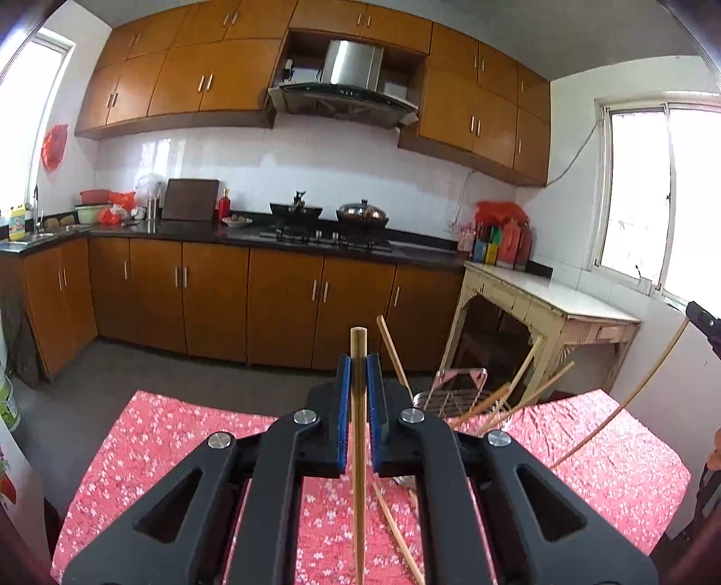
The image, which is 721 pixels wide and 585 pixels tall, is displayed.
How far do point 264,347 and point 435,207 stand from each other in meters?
1.523

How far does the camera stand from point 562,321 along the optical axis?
0.757 m

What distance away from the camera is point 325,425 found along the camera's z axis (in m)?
0.074

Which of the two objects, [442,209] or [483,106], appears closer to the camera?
[483,106]

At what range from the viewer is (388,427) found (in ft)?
0.233

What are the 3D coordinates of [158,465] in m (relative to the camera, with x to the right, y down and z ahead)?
(-0.272, 0.234, 0.246)

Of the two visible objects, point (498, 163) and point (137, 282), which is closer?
point (137, 282)

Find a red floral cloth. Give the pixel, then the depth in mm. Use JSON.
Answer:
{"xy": [171, 450], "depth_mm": 280}

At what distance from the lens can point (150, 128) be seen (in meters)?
1.295

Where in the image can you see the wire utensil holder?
(455, 398)

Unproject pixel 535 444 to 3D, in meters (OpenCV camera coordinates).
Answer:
(0.345, 0.299, 0.405)

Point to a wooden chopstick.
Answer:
(358, 450)

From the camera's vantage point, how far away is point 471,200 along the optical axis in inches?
77.95

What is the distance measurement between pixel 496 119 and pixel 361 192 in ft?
3.597

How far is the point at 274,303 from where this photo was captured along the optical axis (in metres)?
1.387

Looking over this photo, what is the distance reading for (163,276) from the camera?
1.220 m

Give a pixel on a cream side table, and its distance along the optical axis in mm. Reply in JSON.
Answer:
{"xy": [545, 311], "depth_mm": 842}

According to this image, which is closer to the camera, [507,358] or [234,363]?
[507,358]

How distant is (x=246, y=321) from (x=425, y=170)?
1.574 meters

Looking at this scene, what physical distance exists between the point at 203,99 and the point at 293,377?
1.728 meters

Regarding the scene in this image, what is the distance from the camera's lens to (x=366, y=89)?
1.201m
